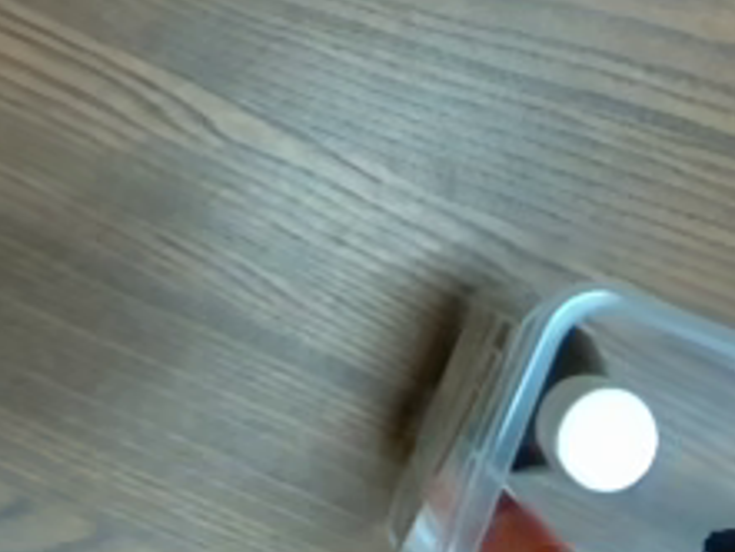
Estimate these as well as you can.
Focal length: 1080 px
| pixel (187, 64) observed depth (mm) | 388 |
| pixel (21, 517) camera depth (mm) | 394 |
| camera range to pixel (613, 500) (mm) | 443 |
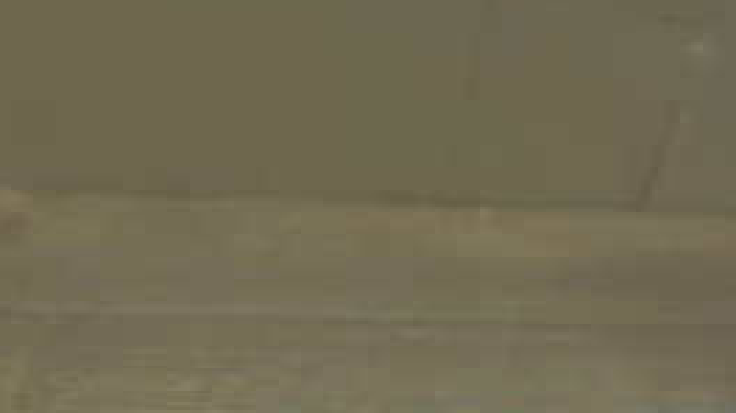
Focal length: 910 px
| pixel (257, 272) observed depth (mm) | 530 |
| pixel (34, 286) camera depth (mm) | 476 |
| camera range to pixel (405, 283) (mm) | 544 |
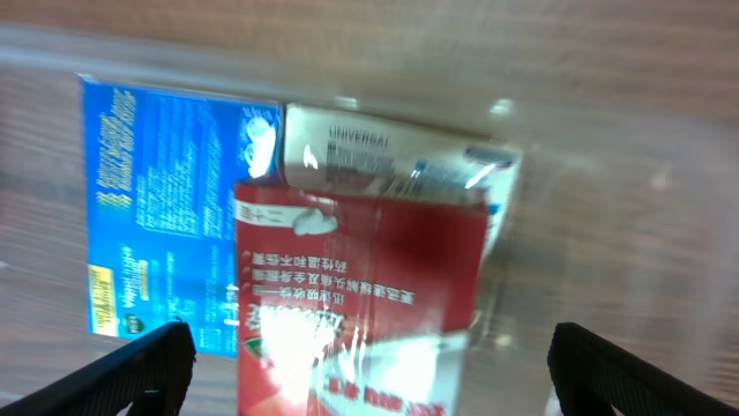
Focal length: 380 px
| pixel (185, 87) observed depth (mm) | 170 |
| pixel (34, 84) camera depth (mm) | 178 |
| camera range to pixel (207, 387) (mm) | 212 |
